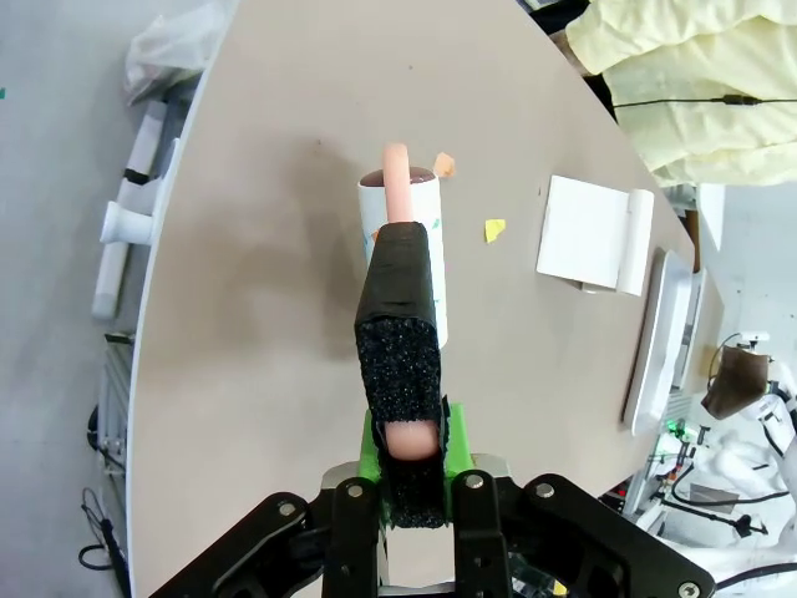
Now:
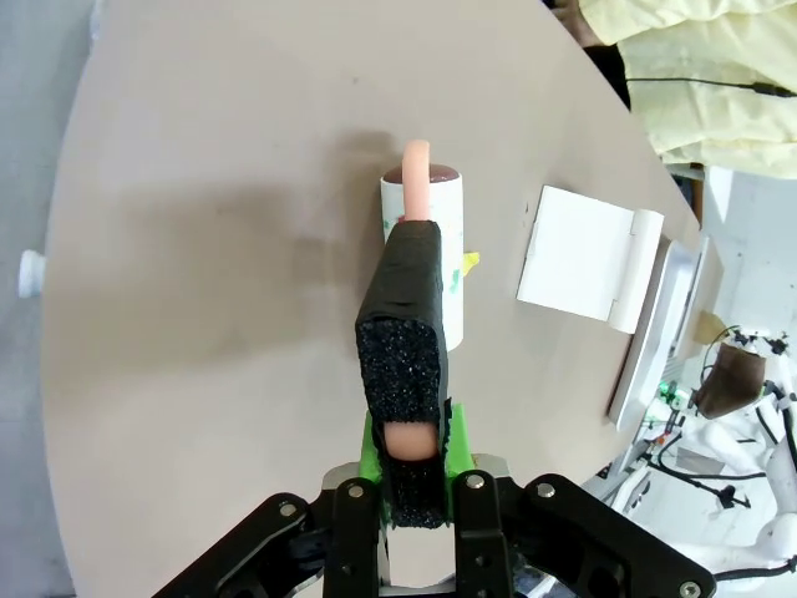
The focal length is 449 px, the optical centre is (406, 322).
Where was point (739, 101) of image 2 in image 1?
[712, 114]
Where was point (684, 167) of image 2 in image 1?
[676, 196]
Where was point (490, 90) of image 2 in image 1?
[505, 93]
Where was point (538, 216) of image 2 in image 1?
[549, 199]
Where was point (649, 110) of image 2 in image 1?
[635, 131]
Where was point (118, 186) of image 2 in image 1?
[252, 111]
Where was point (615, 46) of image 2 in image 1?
[601, 76]
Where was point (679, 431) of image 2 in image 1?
[690, 463]
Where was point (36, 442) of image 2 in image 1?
[142, 311]
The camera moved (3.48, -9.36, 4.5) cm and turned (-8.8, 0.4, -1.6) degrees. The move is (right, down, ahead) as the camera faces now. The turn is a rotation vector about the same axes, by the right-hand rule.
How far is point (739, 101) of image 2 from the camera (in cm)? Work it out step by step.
Match in image 1: (712, 114)
Lens distortion: too large to triangulate
Depth by eye ≈ 44.1 cm
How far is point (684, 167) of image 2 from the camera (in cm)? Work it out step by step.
Match in image 1: (676, 196)
Lens distortion: too large to triangulate
Depth by eye ≈ 124.8 cm
